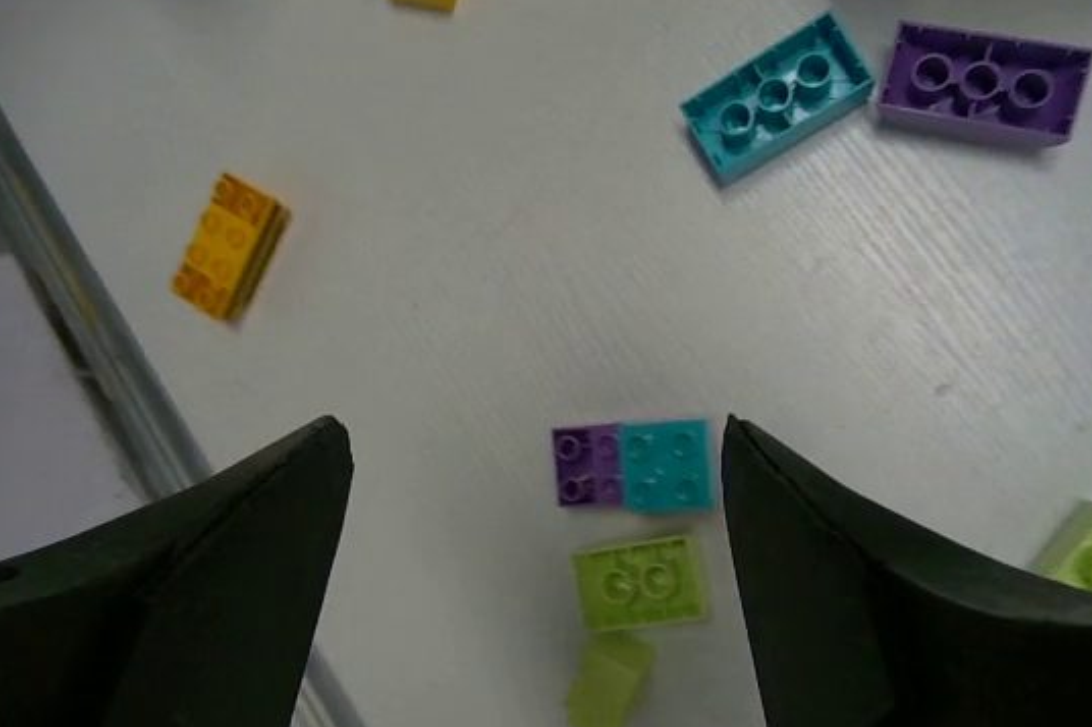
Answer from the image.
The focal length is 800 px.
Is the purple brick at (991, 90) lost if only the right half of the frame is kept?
no

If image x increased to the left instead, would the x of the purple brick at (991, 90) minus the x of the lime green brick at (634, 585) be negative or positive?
negative

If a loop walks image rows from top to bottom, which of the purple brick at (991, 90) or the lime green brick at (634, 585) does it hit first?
the purple brick

